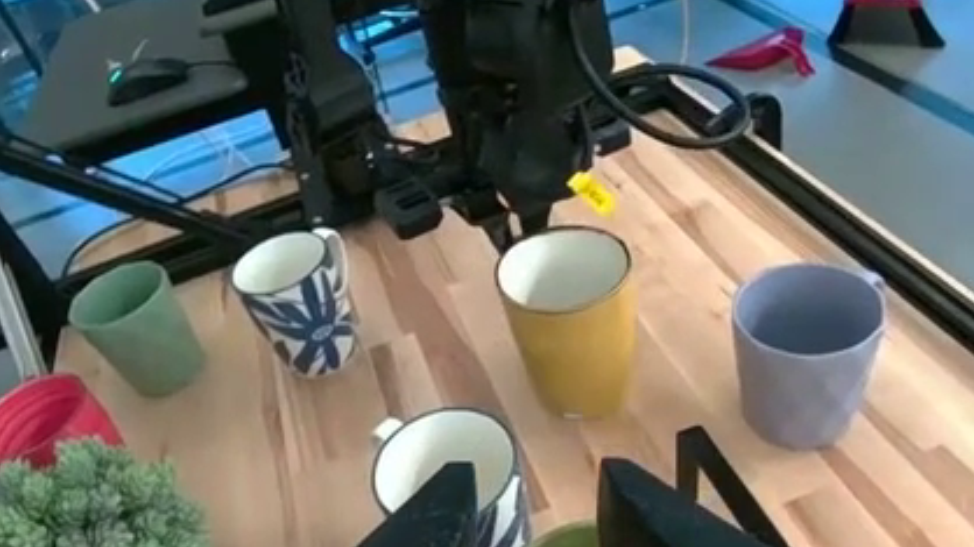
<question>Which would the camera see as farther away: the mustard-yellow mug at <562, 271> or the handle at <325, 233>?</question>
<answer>The handle lies farther out.</answer>
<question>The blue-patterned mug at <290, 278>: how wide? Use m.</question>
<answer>Something like 0.083 m.</answer>
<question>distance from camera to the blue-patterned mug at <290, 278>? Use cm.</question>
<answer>It's 64.4 cm away.</answer>
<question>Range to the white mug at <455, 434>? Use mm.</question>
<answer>I'd say 458 mm.</answer>
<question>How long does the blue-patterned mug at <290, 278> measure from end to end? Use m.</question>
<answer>0.119 m or so.</answer>
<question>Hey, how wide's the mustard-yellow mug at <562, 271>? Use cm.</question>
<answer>The mustard-yellow mug at <562, 271>: about 8.3 cm.</answer>
